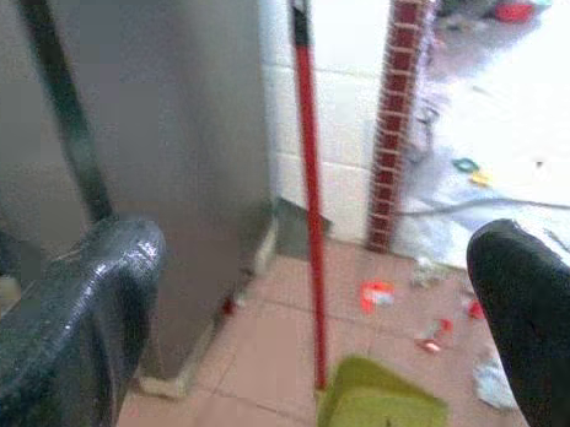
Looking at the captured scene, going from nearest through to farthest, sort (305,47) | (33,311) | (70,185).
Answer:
1. (33,311)
2. (305,47)
3. (70,185)

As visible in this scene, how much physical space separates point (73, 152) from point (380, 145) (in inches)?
30.23

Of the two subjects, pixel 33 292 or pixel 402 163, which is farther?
pixel 402 163

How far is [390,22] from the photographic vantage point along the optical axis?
3.564 ft

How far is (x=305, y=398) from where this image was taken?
1037mm

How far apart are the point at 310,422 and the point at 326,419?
0.235ft

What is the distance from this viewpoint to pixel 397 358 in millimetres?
1111

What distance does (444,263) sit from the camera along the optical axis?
1357 mm

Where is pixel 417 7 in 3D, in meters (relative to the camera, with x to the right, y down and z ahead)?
(0.277, -0.433, 1.054)

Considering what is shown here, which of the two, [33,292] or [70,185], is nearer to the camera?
[33,292]

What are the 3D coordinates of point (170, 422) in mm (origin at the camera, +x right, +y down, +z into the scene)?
(-232, 422, 992)

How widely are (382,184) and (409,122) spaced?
17.6 cm

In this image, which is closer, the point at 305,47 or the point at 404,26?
the point at 305,47

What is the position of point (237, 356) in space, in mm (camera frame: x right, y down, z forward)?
(-107, 324, 1119)

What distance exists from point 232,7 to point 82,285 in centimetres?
99.2

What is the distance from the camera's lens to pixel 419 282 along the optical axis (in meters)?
1.29

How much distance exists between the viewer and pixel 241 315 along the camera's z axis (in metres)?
1.22

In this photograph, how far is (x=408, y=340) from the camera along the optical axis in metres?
1.15

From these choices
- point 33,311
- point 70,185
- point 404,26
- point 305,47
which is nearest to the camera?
point 33,311

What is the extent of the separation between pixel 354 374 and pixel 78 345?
1011 millimetres

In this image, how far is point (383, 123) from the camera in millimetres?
1206

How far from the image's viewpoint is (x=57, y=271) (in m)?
0.08

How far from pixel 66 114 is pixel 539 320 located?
0.68 m
